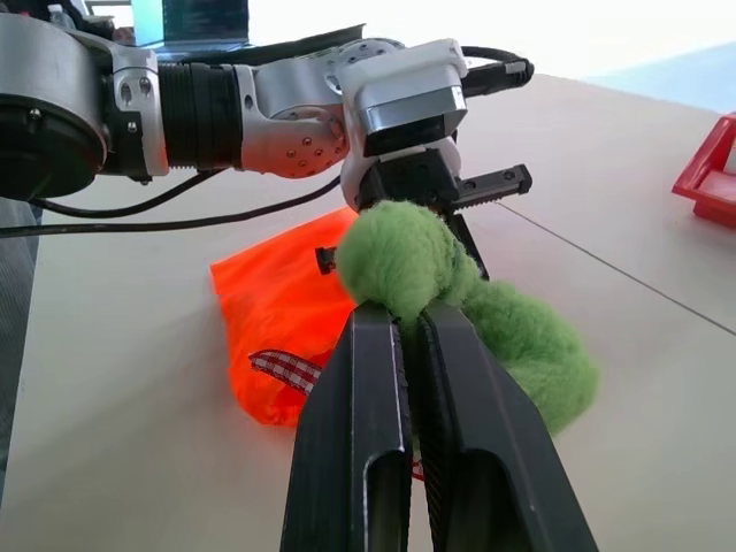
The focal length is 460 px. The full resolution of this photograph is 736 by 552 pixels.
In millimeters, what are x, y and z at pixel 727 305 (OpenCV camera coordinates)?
(232, 19, 282)

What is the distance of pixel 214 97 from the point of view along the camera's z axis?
9.30 inches

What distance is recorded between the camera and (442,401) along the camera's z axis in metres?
0.06

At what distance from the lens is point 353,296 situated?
9.6 centimetres

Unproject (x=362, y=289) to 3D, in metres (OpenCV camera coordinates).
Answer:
(0.000, 0.003, 0.093)

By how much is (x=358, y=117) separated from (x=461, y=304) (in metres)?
0.11

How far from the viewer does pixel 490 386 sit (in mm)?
65

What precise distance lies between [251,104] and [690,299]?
0.973 feet

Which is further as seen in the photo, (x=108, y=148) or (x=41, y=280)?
(x=41, y=280)

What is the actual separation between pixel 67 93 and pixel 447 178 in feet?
0.58

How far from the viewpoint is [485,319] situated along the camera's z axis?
10.8 cm

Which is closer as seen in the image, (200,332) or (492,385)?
(492,385)

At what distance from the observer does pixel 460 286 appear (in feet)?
0.34

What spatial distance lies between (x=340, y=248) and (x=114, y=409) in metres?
0.22

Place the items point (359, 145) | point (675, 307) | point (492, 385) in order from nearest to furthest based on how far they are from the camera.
1. point (492, 385)
2. point (359, 145)
3. point (675, 307)

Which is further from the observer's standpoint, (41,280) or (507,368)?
(41,280)

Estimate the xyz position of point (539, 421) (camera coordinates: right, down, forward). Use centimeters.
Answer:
(2.5, 2.1, 6.3)

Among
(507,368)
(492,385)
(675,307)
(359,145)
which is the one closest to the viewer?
(492,385)

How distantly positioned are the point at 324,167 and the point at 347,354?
0.708 ft

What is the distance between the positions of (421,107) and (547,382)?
0.408ft

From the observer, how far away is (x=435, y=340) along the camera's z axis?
0.07 m

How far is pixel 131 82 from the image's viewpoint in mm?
220

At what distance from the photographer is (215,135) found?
0.788ft
